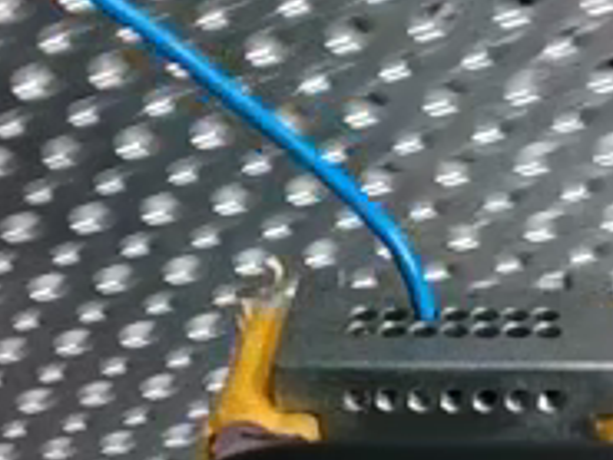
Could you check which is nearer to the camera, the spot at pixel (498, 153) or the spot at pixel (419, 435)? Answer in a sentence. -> Comparing how far the spot at pixel (498, 153) and the spot at pixel (419, 435) are from the camera, the nearer is the spot at pixel (419, 435).
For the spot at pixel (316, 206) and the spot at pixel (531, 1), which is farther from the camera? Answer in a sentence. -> When the spot at pixel (316, 206) and the spot at pixel (531, 1) are compared by camera distance, the farther is the spot at pixel (316, 206).
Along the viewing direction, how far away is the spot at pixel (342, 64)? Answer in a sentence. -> The depth of the spot at pixel (342, 64) is 24.1 cm.
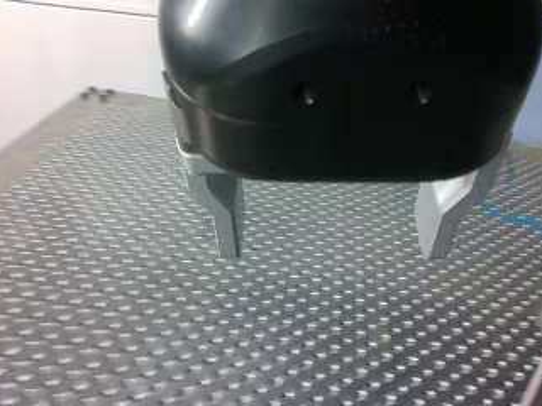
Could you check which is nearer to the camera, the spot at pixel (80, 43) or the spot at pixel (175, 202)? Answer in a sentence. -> Comparing how far the spot at pixel (80, 43) and the spot at pixel (175, 202) are from the camera, the nearer is the spot at pixel (175, 202).
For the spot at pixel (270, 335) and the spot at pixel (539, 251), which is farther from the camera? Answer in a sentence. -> When the spot at pixel (270, 335) and the spot at pixel (539, 251) are compared by camera distance, the farther is the spot at pixel (539, 251).
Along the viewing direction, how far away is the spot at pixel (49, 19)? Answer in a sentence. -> The depth of the spot at pixel (49, 19) is 128.1 cm.
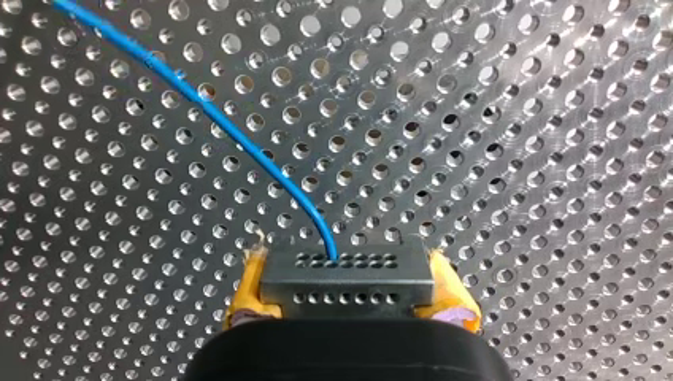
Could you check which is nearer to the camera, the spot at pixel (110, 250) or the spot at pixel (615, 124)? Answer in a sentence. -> Comparing how far the spot at pixel (110, 250) and the spot at pixel (615, 124) are from the camera, the nearer is the spot at pixel (615, 124).
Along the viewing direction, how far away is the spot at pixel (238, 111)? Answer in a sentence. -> The depth of the spot at pixel (238, 111) is 25.1 cm.
